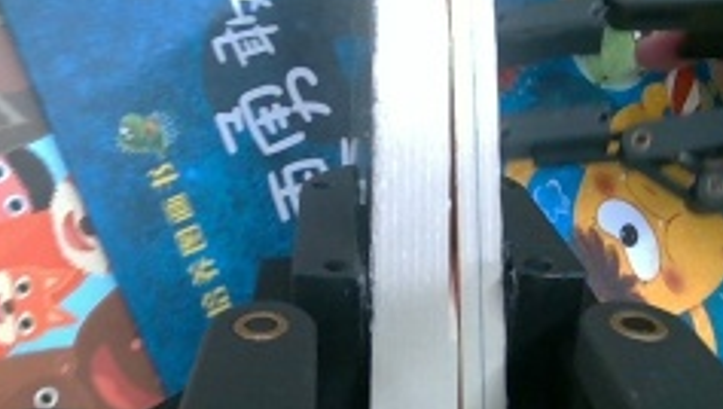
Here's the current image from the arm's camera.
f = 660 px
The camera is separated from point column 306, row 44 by 20.1 cm.
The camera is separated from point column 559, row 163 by 22.4 cm.
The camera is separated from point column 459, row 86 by 9.4 cm.
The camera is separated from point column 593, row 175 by 24.1 cm.
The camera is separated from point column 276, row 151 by 19.5 cm.
